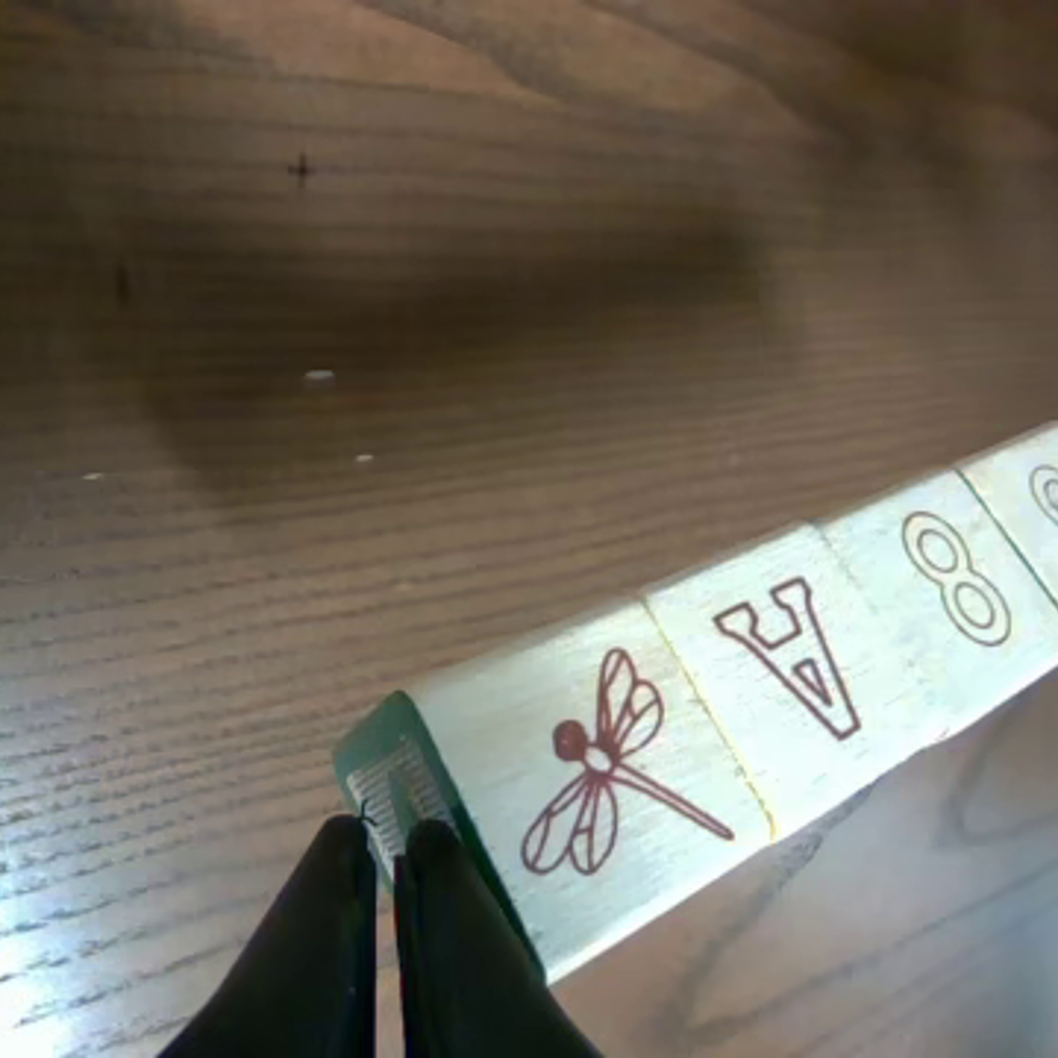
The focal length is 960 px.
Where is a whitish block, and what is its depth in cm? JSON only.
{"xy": [809, 689], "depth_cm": 11.7}
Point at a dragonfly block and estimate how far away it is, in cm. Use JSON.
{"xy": [553, 747], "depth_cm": 10.1}
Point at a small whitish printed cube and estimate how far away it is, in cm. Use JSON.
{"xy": [959, 601], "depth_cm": 13.3}
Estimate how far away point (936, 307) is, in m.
0.279
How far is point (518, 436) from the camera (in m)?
0.198
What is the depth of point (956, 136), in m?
0.276
